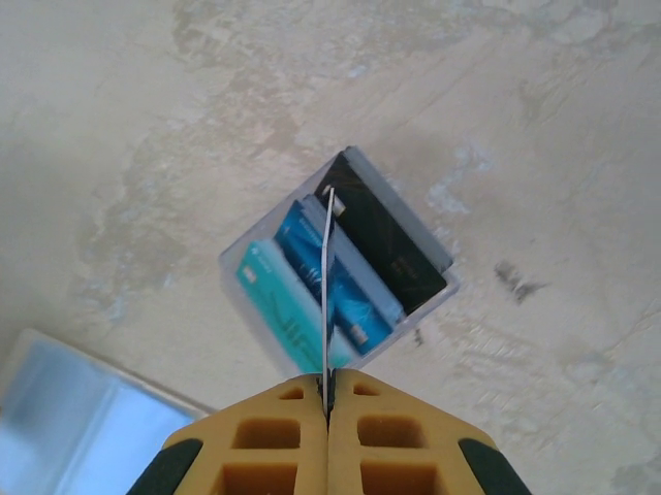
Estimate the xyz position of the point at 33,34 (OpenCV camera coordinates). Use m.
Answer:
(-0.267, -0.191, 0.366)

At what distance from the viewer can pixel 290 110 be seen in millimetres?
319

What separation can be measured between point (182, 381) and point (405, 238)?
0.184 m

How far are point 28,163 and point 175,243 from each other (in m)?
0.153

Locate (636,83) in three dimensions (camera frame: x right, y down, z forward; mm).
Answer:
(225, -118, 294)

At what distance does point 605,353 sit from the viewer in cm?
25.5

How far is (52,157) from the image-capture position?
0.334m

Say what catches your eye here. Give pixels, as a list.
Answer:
- held card [327,289]

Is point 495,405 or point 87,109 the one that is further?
point 87,109

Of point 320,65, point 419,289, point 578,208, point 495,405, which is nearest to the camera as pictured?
point 419,289

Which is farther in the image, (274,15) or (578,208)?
(274,15)

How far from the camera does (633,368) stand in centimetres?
25.1

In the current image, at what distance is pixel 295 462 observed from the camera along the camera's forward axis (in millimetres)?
58

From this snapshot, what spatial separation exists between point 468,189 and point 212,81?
0.222 m

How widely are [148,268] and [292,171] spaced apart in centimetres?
13.0

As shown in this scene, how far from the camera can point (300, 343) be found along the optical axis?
0.243 meters

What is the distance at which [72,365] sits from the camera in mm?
288

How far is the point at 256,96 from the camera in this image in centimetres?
32.6
